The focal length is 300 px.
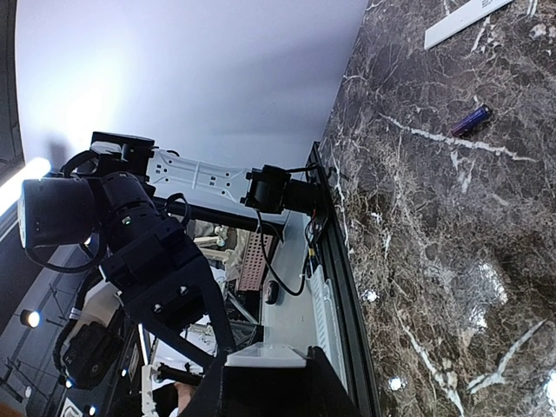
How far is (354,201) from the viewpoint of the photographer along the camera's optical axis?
426mm

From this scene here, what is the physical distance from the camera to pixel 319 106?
0.68 m

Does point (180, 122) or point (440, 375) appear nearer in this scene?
point (440, 375)

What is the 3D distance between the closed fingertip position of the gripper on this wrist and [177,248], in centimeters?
11.8

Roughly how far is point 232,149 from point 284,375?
0.73 metres

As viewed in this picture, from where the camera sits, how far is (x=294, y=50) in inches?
23.81

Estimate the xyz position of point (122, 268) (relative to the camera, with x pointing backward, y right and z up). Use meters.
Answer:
(-0.170, -0.093, -0.037)

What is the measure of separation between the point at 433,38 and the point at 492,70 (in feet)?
0.37

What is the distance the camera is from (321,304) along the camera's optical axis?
0.45 meters

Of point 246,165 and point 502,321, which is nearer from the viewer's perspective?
point 502,321

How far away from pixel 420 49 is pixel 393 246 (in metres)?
0.24

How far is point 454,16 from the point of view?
219mm

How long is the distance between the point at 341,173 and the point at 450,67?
0.29 metres

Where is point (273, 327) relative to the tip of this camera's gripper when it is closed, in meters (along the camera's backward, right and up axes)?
(-0.644, 0.009, -0.256)

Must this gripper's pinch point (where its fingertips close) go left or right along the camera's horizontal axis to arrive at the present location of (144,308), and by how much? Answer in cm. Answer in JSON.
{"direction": "left", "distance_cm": 8.0}

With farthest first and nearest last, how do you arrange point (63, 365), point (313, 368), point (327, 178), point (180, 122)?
point (180, 122) → point (327, 178) → point (63, 365) → point (313, 368)

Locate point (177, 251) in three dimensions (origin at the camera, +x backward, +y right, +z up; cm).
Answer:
(-19.0, -6.1, -2.8)

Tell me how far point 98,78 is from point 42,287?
4139mm

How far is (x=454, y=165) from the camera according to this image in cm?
21.9

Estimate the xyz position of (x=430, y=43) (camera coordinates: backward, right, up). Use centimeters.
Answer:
(-26.6, 18.1, 18.6)

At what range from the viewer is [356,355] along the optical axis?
305 millimetres

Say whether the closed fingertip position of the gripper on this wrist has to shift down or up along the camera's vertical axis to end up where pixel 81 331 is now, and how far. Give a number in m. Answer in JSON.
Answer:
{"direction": "down", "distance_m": 0.037}

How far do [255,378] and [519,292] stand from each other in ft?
0.55

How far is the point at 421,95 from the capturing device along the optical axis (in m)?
0.28

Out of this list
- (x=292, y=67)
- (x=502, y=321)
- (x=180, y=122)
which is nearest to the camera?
(x=502, y=321)

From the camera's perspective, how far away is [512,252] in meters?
0.14

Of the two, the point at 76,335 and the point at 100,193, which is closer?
the point at 76,335
